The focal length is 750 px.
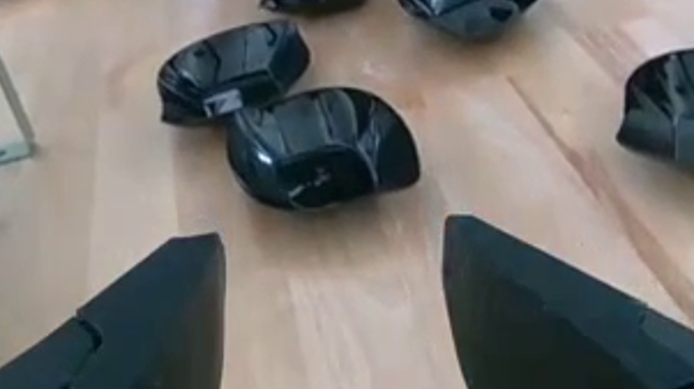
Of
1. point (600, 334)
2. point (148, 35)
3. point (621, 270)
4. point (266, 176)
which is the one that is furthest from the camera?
point (148, 35)

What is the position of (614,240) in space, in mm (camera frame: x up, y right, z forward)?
(-18, 107, 322)

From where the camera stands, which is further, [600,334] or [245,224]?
[245,224]

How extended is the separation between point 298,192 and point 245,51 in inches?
4.77

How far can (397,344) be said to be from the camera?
30.0cm

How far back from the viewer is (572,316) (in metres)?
0.077

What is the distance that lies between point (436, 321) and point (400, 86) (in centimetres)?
16.2

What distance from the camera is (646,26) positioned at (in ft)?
1.410

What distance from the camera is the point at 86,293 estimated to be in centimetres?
34.0

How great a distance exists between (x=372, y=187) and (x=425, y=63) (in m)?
0.124

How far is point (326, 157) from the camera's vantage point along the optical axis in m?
0.352

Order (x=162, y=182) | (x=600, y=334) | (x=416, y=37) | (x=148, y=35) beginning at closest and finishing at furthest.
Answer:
(x=600, y=334) → (x=162, y=182) → (x=416, y=37) → (x=148, y=35)

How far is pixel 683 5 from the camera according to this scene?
0.439m

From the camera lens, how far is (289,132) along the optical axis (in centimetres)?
36.7

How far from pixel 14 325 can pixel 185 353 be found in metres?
0.288

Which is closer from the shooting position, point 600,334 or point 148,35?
point 600,334

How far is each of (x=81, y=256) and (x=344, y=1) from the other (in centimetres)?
25.2

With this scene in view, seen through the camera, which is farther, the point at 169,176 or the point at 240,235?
the point at 169,176

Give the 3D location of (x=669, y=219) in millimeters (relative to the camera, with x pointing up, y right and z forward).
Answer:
(-9, 131, 326)

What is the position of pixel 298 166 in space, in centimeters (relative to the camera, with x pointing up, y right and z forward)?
(1.3, -2.4, 35.1)

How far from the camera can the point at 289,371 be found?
0.296 meters

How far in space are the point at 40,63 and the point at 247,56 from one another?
0.603ft

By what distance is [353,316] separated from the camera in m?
0.311
